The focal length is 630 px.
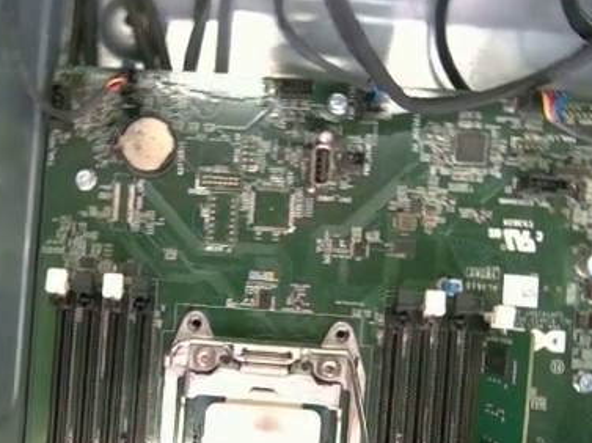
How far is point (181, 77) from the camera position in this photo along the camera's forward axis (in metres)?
0.242

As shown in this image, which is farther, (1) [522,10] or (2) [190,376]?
(1) [522,10]

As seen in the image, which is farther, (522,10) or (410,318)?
(522,10)

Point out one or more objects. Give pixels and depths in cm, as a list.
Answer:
- cpu cover [259, 358]: 22.7 cm

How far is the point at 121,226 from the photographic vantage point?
9.21 inches

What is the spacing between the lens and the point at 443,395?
0.769 feet

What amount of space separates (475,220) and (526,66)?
0.230ft

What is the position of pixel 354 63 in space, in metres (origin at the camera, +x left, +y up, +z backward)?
(-0.023, 0.063, -0.261)

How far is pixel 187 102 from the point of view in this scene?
242mm

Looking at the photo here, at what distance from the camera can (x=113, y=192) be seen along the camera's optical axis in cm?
23.5

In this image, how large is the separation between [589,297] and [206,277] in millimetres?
144

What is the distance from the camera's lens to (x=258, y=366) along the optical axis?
22.7cm

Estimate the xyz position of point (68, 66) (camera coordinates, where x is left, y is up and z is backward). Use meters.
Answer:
(0.088, 0.060, -0.239)

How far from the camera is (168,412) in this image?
226 millimetres

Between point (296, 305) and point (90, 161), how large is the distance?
96 mm

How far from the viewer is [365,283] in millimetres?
240
